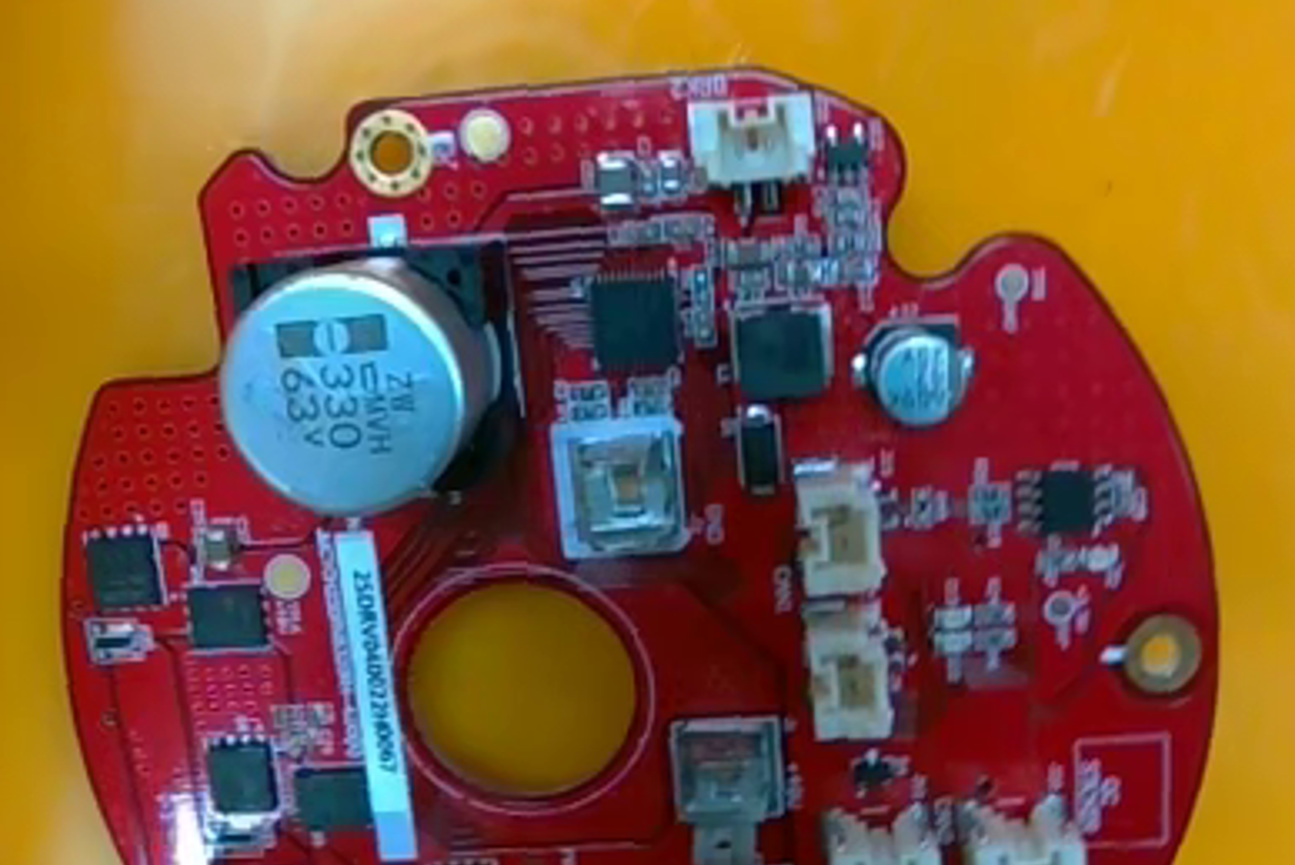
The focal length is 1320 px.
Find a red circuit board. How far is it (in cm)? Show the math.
Position in the image: (1002, 662)
Opposite edges: (66, 660), (1199, 517)
Size in the image = √((1199 - 66)² + (660 - 517)²) = 1142 px
Physical size ≈ 9.0 cm
Distance from the camera = focal length × physical size / size in the image = 1320 × 9.0 / 1142 = 10.4 cm
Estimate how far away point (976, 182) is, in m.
0.11
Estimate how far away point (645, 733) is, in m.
0.10
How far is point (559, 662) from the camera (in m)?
0.10
